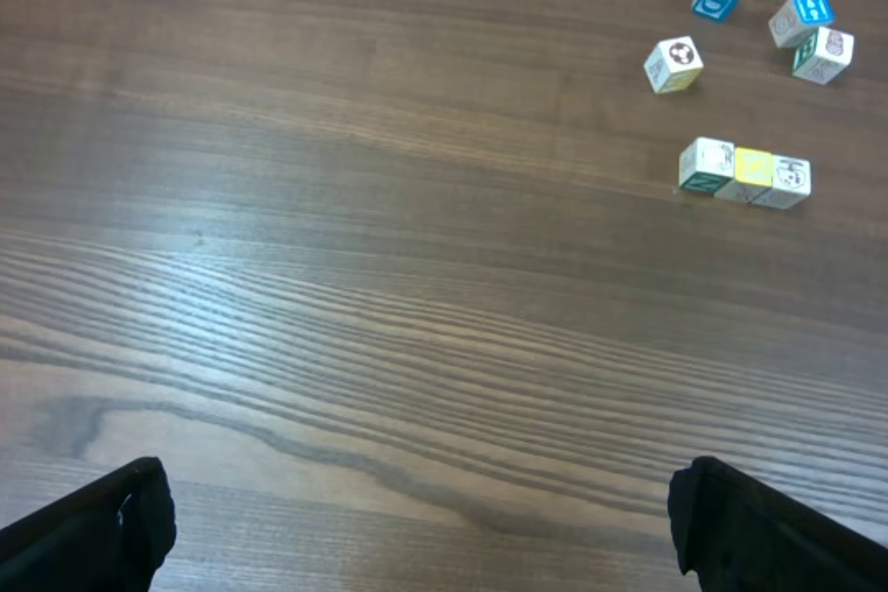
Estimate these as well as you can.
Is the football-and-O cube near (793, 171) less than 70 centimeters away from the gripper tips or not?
Yes.
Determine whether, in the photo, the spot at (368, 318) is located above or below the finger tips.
Above.
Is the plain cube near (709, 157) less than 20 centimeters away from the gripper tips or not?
No.
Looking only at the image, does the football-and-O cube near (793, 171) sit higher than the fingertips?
Yes.
